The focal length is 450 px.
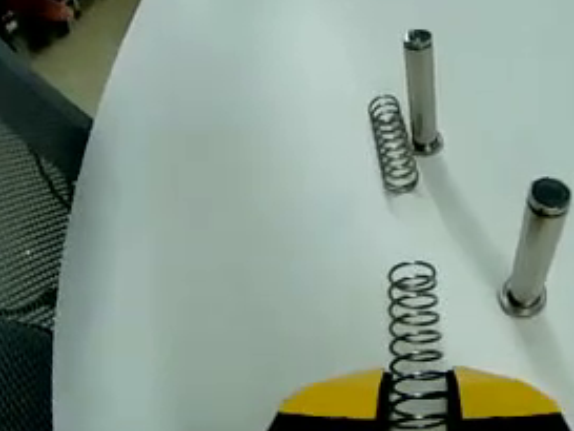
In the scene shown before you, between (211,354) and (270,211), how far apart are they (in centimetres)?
6.9

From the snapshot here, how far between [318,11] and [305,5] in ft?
0.064

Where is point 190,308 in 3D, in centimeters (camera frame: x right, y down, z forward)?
(-4.1, 3.8, 17.8)

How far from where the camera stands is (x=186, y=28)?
359 mm

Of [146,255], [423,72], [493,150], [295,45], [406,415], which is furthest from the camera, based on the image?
[295,45]

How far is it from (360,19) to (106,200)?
20.8 centimetres

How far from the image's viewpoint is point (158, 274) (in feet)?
0.633

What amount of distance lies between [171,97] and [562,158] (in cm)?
23.9

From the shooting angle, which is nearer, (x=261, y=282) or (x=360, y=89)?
(x=261, y=282)

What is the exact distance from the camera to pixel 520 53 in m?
0.222

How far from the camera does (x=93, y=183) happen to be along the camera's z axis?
0.822 feet

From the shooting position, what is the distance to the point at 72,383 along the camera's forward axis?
6.67 inches

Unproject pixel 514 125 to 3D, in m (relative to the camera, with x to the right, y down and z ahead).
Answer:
(0.107, -0.043, 0.188)

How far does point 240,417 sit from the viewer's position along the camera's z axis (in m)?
0.143

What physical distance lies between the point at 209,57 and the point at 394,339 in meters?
0.244

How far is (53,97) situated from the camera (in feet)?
0.923

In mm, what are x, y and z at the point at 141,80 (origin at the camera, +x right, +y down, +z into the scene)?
(-115, -96, 316)

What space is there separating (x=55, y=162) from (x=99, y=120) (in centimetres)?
4.4

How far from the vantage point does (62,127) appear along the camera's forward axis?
11.21 inches

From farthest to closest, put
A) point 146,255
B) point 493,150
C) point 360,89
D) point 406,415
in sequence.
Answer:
1. point 360,89
2. point 146,255
3. point 493,150
4. point 406,415

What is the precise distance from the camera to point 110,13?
9.711 ft

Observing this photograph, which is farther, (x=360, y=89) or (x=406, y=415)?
(x=360, y=89)

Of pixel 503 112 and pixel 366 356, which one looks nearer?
pixel 366 356
